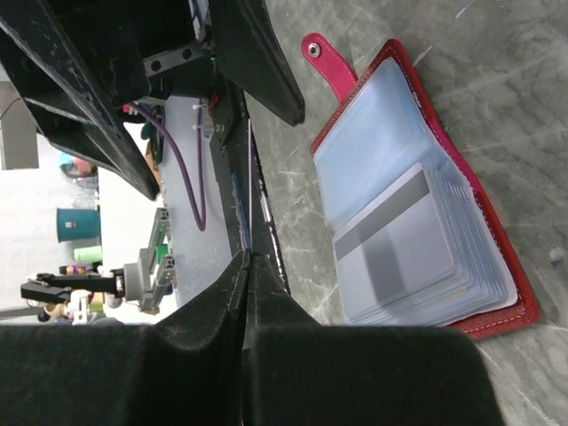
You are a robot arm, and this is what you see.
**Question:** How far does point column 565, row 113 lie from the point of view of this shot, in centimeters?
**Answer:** 14.6 centimeters

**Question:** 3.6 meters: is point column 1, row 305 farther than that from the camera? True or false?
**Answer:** false

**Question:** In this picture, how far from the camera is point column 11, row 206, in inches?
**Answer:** 101.8 inches

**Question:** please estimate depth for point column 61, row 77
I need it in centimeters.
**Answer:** 13.8 centimeters

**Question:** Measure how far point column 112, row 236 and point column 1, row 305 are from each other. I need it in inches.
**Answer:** 30.9 inches

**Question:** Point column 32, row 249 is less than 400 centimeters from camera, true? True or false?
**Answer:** true

